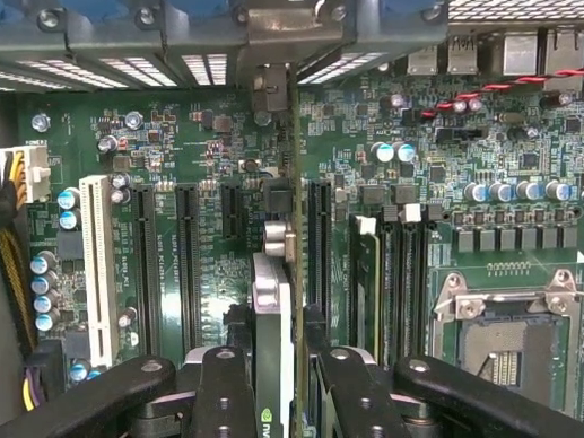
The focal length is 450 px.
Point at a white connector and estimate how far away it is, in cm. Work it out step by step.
Location: (37, 169)
Edges: (22, 145), (28, 203)
Span in the image = √((28 − 22)² + (203 − 145)²) = 58 px
Real span ≈ 2.4 cm
Depth = focal length × real span / span in the image = 450 × 2.4 / 58 = 18.6 cm
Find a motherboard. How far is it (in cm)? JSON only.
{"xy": [451, 195], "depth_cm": 21.5}
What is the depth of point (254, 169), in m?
0.209
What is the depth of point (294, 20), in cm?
9.6
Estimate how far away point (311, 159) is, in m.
0.210
